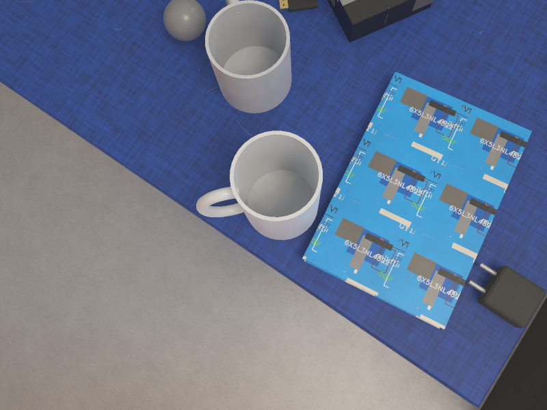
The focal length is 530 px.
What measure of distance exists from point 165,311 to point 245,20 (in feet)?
3.513

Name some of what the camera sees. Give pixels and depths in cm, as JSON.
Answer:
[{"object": "ball", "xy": [184, 19], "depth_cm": 51.5}, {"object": "plug", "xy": [509, 295], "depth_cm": 46.5}, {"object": "book", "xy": [418, 199], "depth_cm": 48.9}, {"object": "mug", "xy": [271, 185], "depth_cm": 51.5}]

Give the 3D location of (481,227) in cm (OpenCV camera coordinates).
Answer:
(19.0, 2.1, 48.1)

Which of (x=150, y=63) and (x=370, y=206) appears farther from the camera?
(x=150, y=63)

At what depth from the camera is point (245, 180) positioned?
1.541 ft

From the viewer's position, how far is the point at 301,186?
513 millimetres

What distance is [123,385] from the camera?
1.392 metres

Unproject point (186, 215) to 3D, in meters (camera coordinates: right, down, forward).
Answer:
(-0.244, 0.030, 1.472)

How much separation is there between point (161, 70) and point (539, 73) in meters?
0.383

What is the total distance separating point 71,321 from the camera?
4.697 feet

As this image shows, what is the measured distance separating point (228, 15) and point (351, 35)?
5.12 inches

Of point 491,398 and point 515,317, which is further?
point 491,398

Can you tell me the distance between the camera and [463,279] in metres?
0.473

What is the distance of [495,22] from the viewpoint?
1.770 feet

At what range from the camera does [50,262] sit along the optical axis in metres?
1.466

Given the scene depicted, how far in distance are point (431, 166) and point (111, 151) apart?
0.316 m

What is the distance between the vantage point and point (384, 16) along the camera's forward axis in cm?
52.1

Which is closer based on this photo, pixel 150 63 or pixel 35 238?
pixel 150 63
